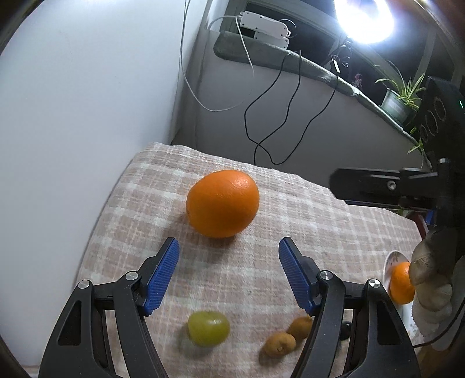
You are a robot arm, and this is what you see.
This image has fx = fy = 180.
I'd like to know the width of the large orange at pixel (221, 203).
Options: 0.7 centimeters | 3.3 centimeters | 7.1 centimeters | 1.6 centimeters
7.1 centimeters
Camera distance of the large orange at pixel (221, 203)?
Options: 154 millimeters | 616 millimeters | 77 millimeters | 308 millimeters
154 millimeters
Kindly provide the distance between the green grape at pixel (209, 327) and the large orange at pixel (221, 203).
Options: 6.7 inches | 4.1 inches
4.1 inches
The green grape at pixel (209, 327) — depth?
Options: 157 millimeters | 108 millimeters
108 millimeters
